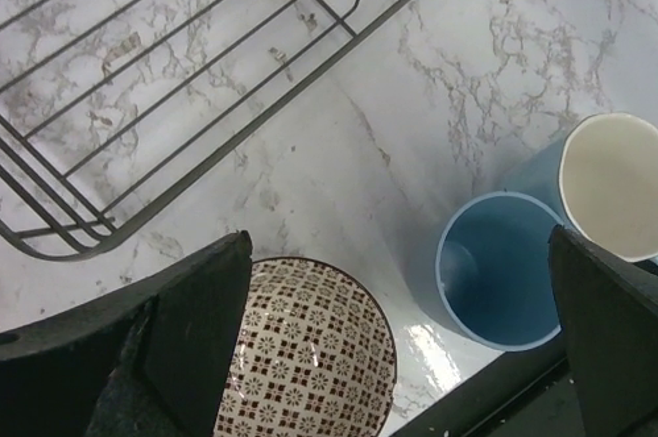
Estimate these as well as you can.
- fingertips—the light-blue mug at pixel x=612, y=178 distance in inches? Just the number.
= 8.6
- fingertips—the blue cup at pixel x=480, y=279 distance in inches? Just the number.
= 8.2
